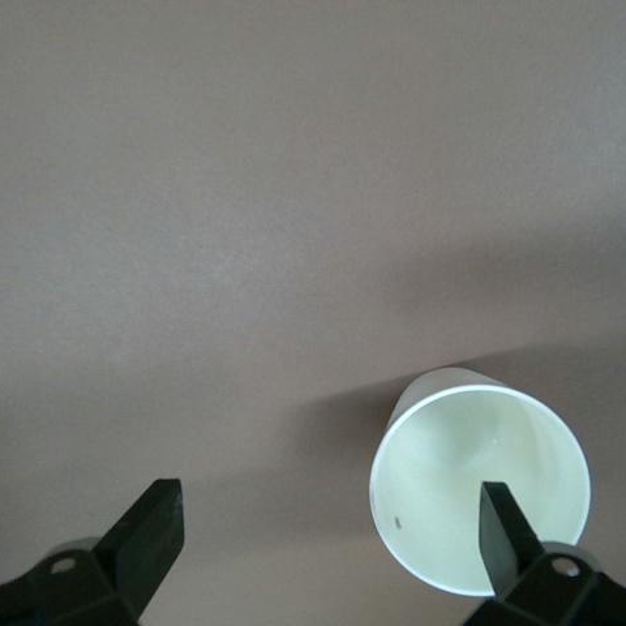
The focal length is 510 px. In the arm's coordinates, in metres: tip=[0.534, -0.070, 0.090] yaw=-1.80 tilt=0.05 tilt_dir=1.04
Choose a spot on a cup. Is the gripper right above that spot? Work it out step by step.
Cup: at (461, 431)
Going straight down, the gripper lands at: (352, 425)
Gap right in the image ≈ 0.055 m
Gap up in the image ≈ -0.003 m
Image right, in the arm's axes = (cos(yaw), sin(yaw)) = (cos(-1.80), sin(-1.80)) = (-0.227, -0.974)
Image up, in the arm's axes = (-sin(yaw), cos(yaw)) = (0.974, -0.227)
Move = gap right * image right + gap up * image up = 0.055 * (-0.227, -0.974) + (-0.003) * (0.974, -0.227) = (-0.015, -0.053) m
New position = tip + move = (0.534, -0.070) + (-0.015, -0.053) = (0.519, -0.123) m
Distance to move = sqrt((-0.015)^2 + (-0.053)^2) = 0.055 m
Lined up (within 0.02 m)? 0.055 >= 0.02, so no
